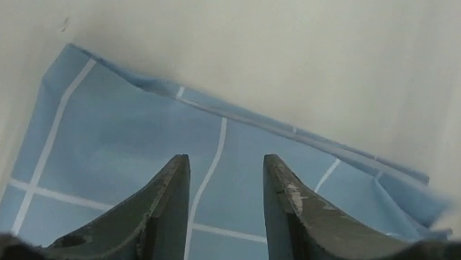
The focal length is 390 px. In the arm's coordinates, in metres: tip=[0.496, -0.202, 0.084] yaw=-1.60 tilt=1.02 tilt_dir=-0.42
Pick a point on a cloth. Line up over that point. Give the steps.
Cloth: at (118, 119)
Where the gripper would land: (160, 154)
Error right in the image ≈ -0.022 m
Error up in the image ≈ 0.018 m
Image right, in the arm's axes = (cos(yaw), sin(yaw)) = (cos(-1.60), sin(-1.60)) = (-0.029, -1.000)
Image up, in the arm's axes = (-sin(yaw), cos(yaw)) = (1.000, -0.029)
Move = error right × image right + error up × image up = -0.022 × (-0.029, -1.000) + 0.018 × (1.000, -0.029) = (0.019, 0.021) m
New position = tip + move = (0.496, -0.202) + (0.019, 0.021) = (0.515, -0.181) m
Length of the move = √(0.019² + 0.021²) = 0.028 m
Already lined up (within 0.02 m)? 0.028 ≥ 0.02, so no
